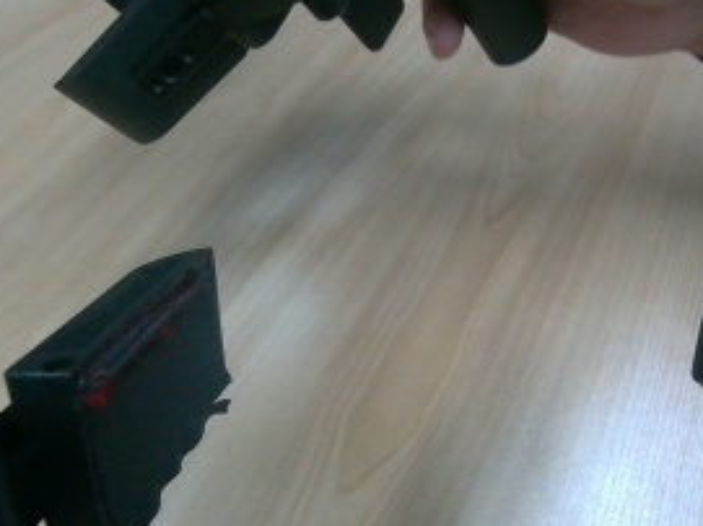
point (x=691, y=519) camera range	17 cm
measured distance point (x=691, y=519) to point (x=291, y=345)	15 cm
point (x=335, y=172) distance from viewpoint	27 cm
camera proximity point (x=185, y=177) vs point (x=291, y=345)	Point (x=291, y=345)
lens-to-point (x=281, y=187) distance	26 cm
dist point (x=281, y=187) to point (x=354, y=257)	5 cm
